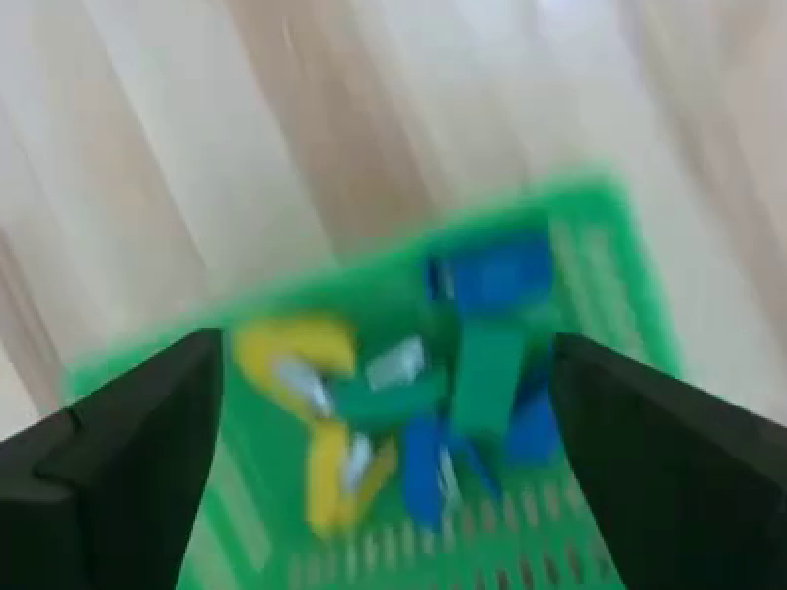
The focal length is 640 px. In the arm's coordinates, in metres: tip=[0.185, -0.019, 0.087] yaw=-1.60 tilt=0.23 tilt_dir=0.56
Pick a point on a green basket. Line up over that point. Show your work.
Green basket: pixel (517, 547)
Going straight down, the gripper lands at: (400, 251)
Error right in the image ~ 0.038 m
Error up in the image ~ -0.087 m
Image right, in the arm's axes = (cos(yaw), sin(yaw)) = (cos(-1.60), sin(-1.60)) = (-0.029, -1.000)
Image up, in the arm's axes = (-sin(yaw), cos(yaw)) = (1.000, -0.029)
Move = error right * image right + error up * image up = 0.038 * (-0.029, -1.000) + (-0.087) * (1.000, -0.029) = (-0.088, -0.035) m
Goal = tip + move = (0.185, -0.019) + (-0.088, -0.035) = (0.097, -0.054) m
Length of the move = sqrt((-0.088)**2 + (-0.035)**2) = 0.095 m
Lined up already (within 0.02 m)? 0.095 >= 0.02, so no
